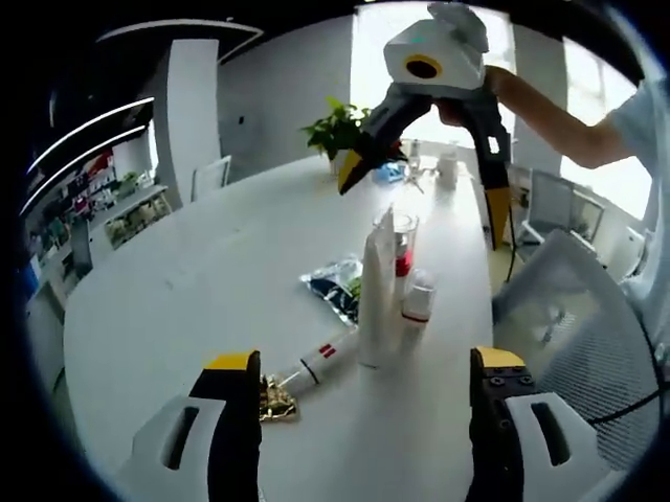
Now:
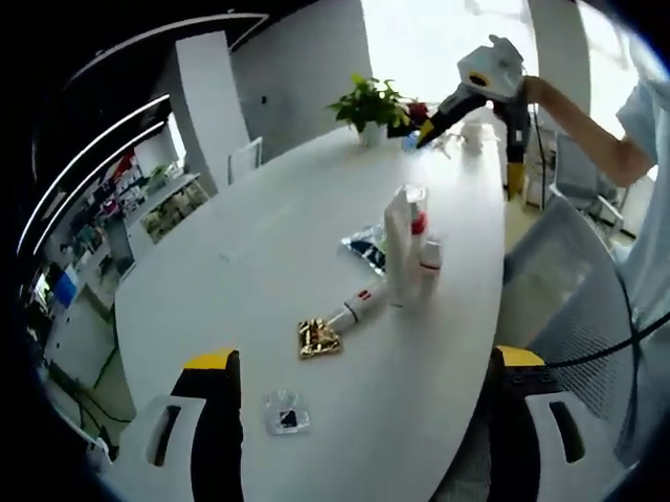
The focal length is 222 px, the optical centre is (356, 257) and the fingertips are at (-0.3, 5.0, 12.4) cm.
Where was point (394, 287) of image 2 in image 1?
[367, 336]
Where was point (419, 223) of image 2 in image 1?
[404, 261]
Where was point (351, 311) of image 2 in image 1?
[309, 371]
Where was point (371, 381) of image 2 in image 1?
[338, 458]
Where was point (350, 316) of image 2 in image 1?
[307, 377]
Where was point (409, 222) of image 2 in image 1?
[394, 258]
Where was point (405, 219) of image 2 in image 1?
[390, 254]
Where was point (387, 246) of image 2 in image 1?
[362, 287]
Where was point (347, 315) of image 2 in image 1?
[303, 375]
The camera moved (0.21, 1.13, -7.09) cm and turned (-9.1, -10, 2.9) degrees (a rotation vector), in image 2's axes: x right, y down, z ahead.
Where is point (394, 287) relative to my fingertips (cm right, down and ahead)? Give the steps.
In image 1: (367, 336)
Lens distortion: too large to triangulate
Estimated depth ≈ 26.4 cm
Right of the camera = (x - centre x) × depth / focal length = (394 - 356) × 26.4 / 222 = 4.5 cm
Down from the camera = (y - centre y) × depth / focal length = (287 - 257) × 26.4 / 222 = 3.6 cm
From the fingertips = (right, down, depth) - fingertips = (4.5, 3.6, 26.4) - (-0.3, 5.0, 12.4) = (4.8, -1.4, 14.0) cm
Would closing now pinch that exact spot? no
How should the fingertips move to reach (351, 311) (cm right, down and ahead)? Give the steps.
In image 1: (309, 371)
Lens distortion: too large to triangulate
Estimated depth ≈ 30.5 cm
Right of the camera ≈ -0.7 cm
Down from the camera ≈ 7.7 cm
From the fingertips = (right, down, depth) - fingertips = (-0.7, 7.7, 30.5) - (-0.3, 5.0, 12.4) = (-0.4, 2.7, 18.1) cm
Would closing now pinch that exact spot? no
